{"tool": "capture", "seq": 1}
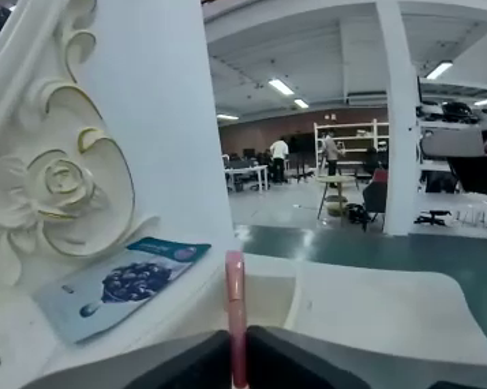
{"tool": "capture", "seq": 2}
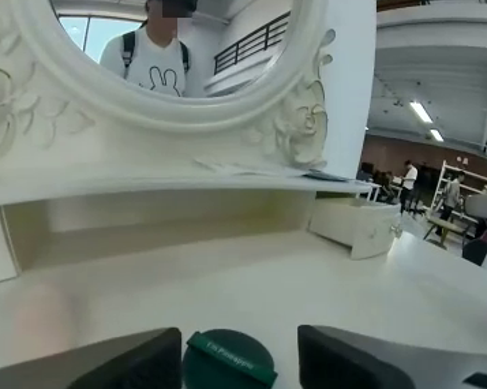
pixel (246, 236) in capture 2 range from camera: 29 cm
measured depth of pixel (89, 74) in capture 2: 20 cm
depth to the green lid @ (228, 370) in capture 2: 9 cm
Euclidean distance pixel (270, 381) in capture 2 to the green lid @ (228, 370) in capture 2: 2 cm
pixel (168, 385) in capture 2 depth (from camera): 6 cm
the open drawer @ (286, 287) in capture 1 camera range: 18 cm
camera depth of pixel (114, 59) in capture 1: 25 cm
